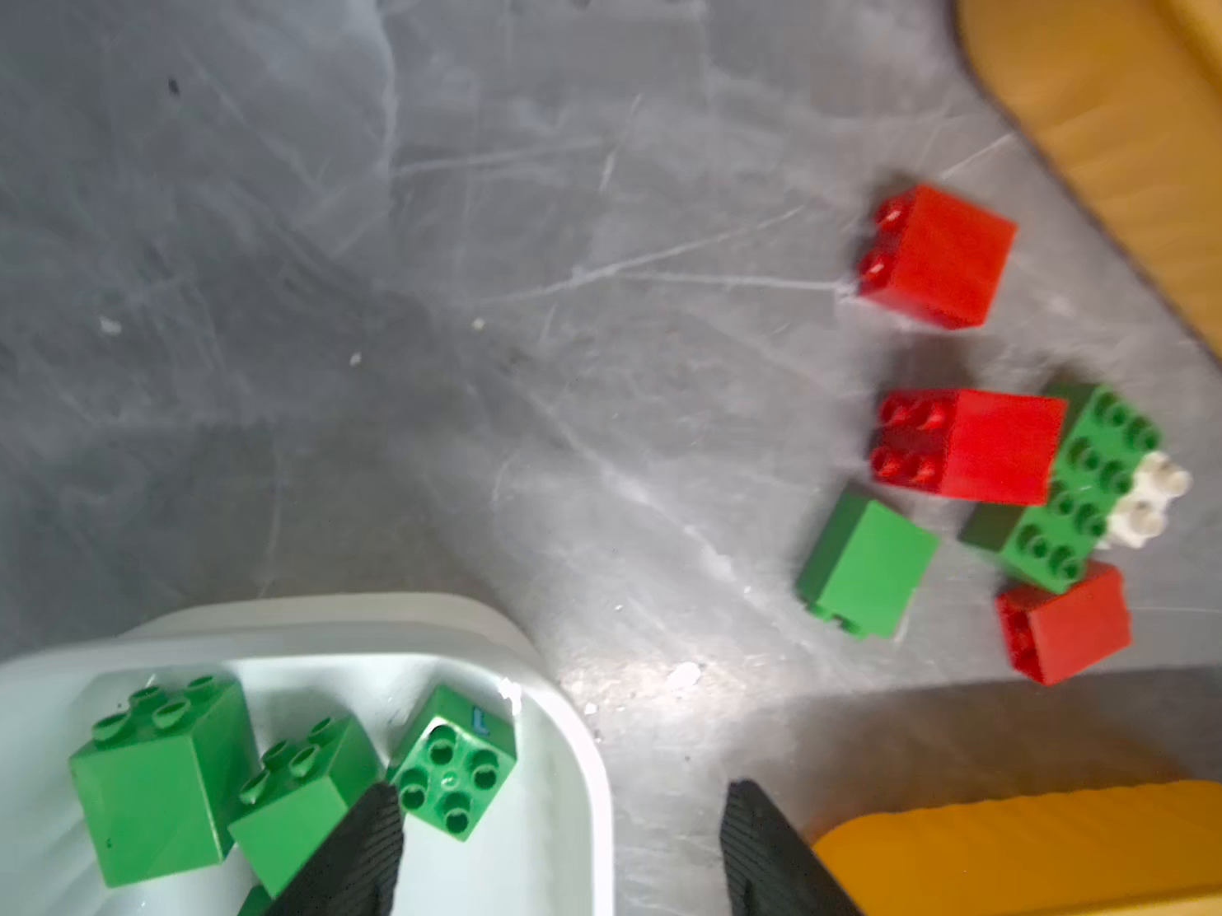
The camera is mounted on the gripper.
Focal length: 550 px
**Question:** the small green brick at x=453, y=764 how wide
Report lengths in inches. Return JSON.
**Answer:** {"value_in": 1.3}

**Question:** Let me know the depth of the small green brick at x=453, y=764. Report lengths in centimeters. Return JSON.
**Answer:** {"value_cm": 16.9}

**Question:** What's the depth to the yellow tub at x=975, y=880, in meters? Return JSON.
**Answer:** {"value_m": 0.184}

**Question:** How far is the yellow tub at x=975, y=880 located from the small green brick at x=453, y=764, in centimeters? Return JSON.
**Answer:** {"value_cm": 17.7}

